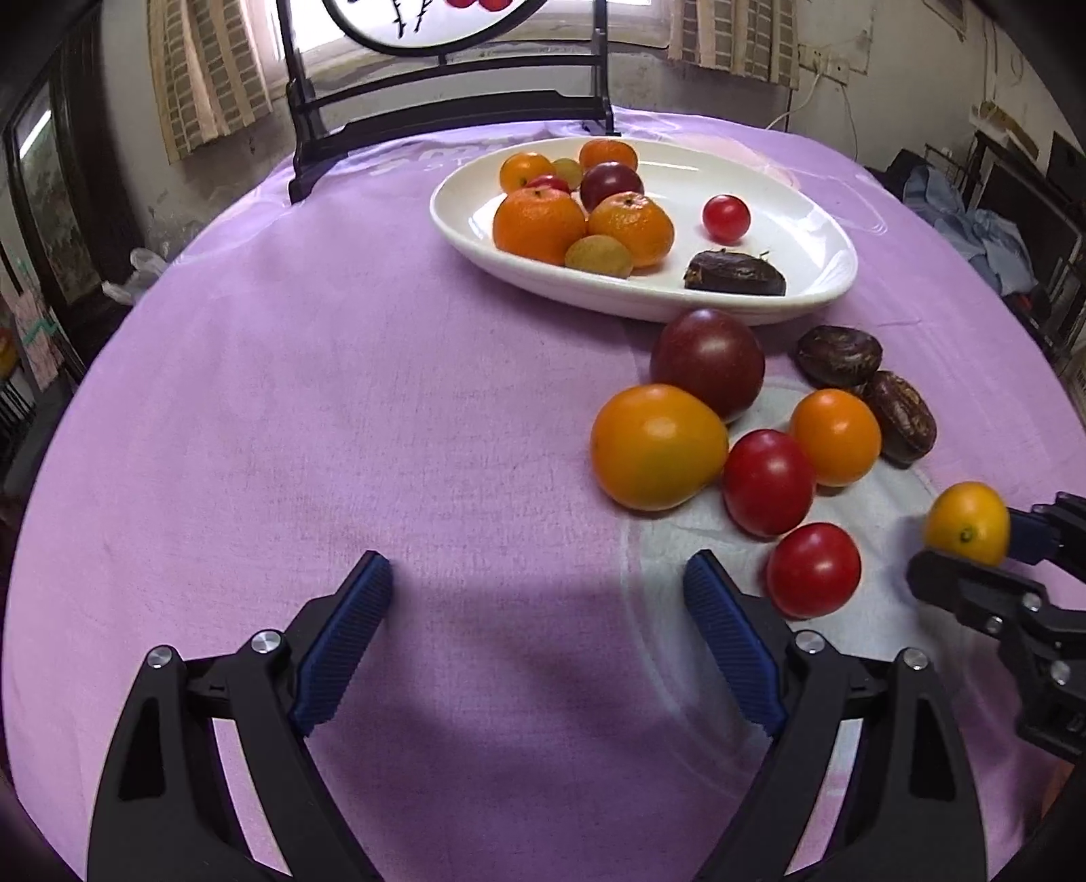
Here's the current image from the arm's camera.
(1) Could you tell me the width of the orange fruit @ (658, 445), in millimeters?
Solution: I'd estimate 39 millimetres.
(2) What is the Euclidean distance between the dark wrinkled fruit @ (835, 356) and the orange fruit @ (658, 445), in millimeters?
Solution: I get 105 millimetres.
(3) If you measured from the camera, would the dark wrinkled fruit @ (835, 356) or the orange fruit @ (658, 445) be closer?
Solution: The orange fruit is nearer the lens.
